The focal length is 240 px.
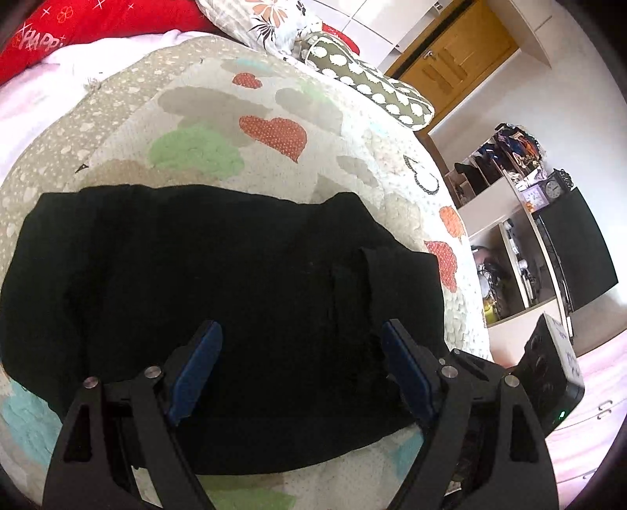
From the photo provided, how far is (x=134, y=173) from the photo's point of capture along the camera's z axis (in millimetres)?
165

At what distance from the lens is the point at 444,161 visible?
235.9 cm

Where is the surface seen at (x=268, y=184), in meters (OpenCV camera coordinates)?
(-0.033, -0.072, 0.230)

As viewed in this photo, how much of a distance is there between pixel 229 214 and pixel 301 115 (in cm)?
25.4

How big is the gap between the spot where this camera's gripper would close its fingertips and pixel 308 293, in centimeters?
4.1

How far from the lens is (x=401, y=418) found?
15.4cm

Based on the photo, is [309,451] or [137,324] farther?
[309,451]

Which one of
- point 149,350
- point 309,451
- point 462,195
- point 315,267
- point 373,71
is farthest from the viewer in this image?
point 462,195

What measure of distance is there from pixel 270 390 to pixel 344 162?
29.3cm

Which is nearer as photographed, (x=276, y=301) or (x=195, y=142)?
(x=276, y=301)

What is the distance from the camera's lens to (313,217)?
21.0 centimetres

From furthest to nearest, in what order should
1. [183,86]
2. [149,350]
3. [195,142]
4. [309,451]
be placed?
[183,86] → [195,142] → [309,451] → [149,350]

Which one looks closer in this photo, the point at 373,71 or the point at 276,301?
the point at 276,301

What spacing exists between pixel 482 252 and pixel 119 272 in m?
1.874

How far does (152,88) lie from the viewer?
21.4 cm

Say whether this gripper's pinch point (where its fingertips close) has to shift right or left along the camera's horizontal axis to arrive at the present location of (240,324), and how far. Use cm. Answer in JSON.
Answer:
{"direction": "left", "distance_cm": 3.6}

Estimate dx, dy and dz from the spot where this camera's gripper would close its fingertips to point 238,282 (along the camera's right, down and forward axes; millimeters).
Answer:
(-39, -19, 14)

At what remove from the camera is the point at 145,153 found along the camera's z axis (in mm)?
177

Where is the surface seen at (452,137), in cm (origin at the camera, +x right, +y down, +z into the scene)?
(183.3, -145.1, 226.2)

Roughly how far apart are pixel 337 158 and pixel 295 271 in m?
0.211

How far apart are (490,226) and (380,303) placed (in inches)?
63.76

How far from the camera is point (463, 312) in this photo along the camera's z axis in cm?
31.4

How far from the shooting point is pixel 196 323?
121 mm

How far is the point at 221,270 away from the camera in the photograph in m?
0.141

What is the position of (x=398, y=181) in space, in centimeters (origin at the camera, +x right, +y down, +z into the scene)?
(16.2, -12.6, 36.9)

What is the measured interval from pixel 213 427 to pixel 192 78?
397 mm

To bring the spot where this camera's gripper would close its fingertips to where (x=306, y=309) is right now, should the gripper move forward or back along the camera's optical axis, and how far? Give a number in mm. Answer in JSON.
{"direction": "forward", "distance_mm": 32}
